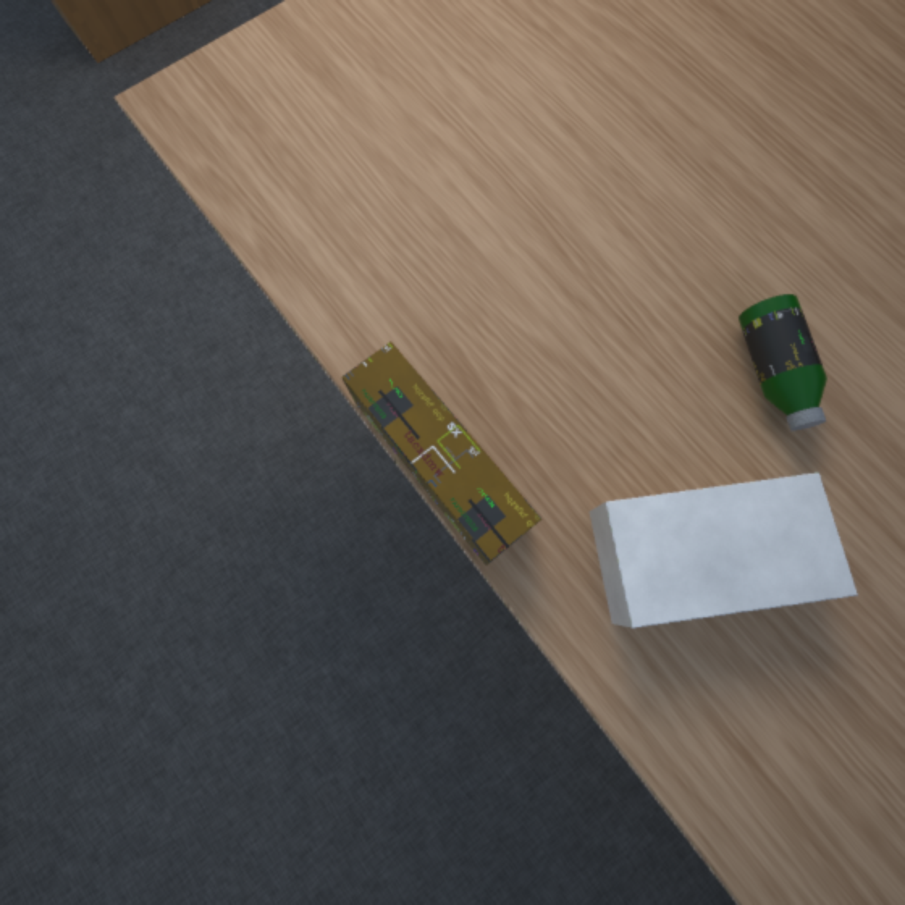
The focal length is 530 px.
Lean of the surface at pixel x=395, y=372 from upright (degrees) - 90°
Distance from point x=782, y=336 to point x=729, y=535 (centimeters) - 20.6cm
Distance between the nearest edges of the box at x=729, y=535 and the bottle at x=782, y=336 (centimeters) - 5.1cm
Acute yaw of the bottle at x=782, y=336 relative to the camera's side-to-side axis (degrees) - 81°
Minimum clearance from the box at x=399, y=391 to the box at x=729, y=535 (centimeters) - 5.9cm
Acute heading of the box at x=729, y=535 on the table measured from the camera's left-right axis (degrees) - 8°
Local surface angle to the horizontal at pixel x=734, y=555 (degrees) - 0°
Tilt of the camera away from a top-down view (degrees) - 15°
